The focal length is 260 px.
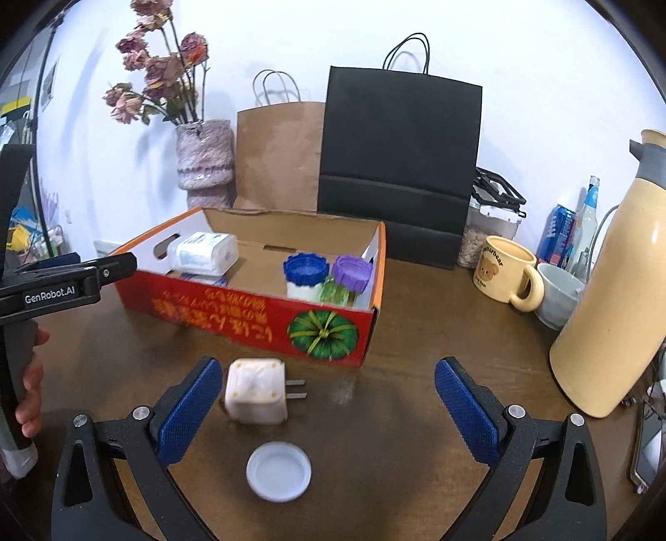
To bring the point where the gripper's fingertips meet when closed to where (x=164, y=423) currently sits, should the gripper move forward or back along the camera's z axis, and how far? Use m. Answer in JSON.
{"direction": "back", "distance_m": 0.071}

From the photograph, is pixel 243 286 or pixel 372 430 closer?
pixel 372 430

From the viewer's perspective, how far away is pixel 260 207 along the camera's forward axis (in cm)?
49.4

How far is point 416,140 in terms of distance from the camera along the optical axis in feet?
1.090

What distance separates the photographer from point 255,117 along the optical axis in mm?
427

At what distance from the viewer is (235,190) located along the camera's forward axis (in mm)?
543

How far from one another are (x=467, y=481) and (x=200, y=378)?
0.623ft

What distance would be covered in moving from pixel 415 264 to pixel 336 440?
32.7cm

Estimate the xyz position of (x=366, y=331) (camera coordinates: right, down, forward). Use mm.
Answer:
(29, 38, 194)

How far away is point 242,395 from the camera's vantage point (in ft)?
0.513

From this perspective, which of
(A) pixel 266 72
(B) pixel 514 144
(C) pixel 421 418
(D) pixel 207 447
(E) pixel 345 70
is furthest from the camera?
(A) pixel 266 72

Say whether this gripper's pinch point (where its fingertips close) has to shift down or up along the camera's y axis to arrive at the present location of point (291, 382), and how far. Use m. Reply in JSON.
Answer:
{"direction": "down", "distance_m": 0.046}

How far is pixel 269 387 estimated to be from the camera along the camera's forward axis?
0.164m

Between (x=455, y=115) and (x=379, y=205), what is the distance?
0.650 feet

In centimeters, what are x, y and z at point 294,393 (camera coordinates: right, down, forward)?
(-2.8, 9.1, 19.6)

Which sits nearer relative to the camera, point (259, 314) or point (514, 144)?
point (259, 314)

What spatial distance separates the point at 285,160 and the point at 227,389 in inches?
16.25

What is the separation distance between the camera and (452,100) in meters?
0.281

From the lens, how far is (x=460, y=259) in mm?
416

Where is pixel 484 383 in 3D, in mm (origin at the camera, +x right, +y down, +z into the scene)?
(153, 100, 204)

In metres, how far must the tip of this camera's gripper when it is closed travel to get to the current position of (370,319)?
0.066

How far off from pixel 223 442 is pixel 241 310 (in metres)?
0.111

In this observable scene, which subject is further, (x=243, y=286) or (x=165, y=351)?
(x=243, y=286)

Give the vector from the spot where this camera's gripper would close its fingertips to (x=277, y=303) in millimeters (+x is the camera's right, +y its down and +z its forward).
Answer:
(-41, -20, 67)

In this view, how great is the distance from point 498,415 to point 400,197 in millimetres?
372

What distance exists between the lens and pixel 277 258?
15.72 inches

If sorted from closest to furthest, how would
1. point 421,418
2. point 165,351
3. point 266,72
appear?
point 421,418, point 165,351, point 266,72
